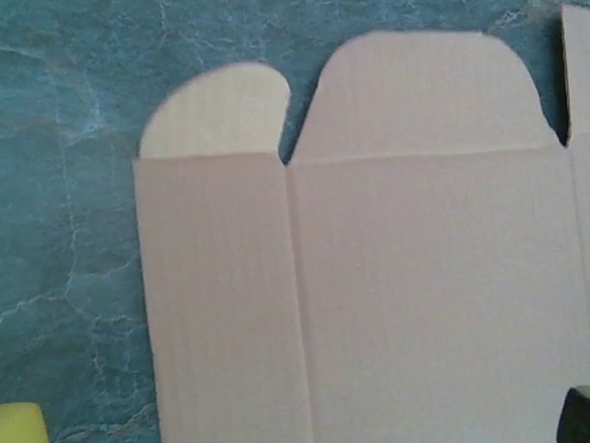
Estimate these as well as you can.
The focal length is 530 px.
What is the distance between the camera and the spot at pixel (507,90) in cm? 17.8
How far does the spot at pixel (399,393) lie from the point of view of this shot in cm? 15.9
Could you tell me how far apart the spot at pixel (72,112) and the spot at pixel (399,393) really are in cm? 12.1
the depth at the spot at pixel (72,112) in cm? 13.1
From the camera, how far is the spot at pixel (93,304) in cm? 13.1
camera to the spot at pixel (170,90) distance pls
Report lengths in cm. 14.0
